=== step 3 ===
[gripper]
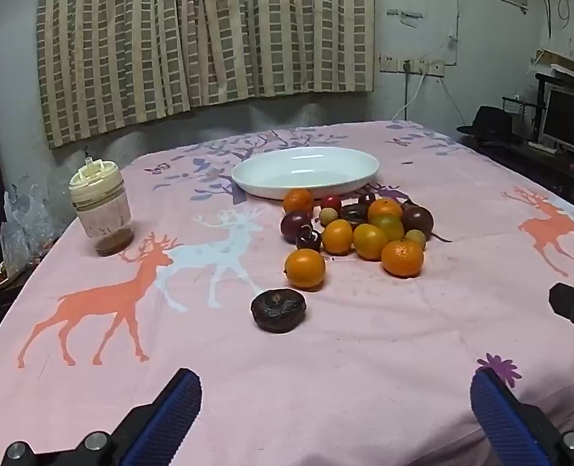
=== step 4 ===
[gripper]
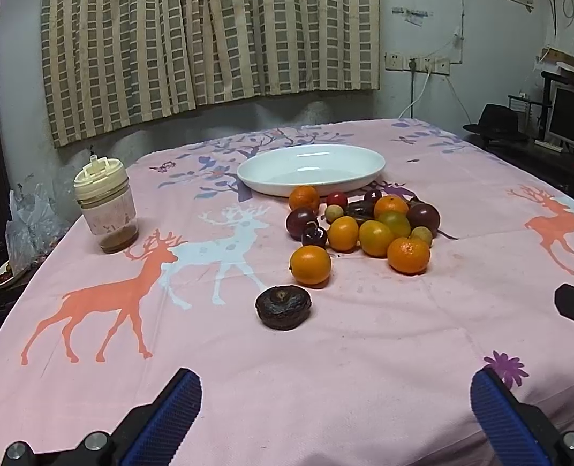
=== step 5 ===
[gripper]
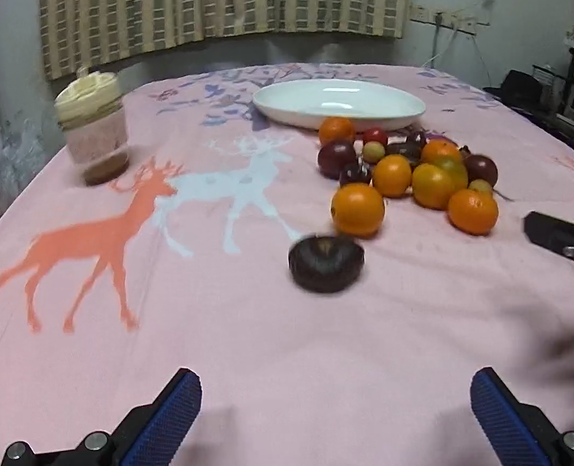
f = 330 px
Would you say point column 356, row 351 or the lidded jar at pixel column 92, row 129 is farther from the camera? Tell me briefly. My answer is the lidded jar at pixel column 92, row 129.
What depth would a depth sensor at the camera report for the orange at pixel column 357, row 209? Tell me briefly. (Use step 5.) The camera is 22.6 cm from the orange at pixel column 357, row 209.
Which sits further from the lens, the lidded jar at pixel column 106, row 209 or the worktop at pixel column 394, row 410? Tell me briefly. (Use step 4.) It would be the lidded jar.
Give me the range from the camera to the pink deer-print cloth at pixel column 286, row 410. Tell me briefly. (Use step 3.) Its depth is about 18.8 cm.
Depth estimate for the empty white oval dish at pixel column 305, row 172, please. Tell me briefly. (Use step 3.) Estimated at 62.6 cm.
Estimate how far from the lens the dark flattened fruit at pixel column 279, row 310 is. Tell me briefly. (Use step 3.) It's 26.7 cm away.
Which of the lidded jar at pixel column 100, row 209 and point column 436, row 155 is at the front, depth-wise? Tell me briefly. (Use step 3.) The lidded jar at pixel column 100, row 209 is the nearer one.
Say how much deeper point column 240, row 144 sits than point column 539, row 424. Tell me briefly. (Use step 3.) That's about 81.9 cm.
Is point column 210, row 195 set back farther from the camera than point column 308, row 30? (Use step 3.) No
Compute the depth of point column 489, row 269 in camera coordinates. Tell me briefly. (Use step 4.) 30.2 cm from the camera.
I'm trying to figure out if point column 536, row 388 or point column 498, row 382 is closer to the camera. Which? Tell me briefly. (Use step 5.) Point column 498, row 382, it seems.
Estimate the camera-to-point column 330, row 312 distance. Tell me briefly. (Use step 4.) Point column 330, row 312 sits about 27.8 cm away.
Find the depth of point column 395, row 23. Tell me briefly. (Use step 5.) I'd estimate 102.9 cm.
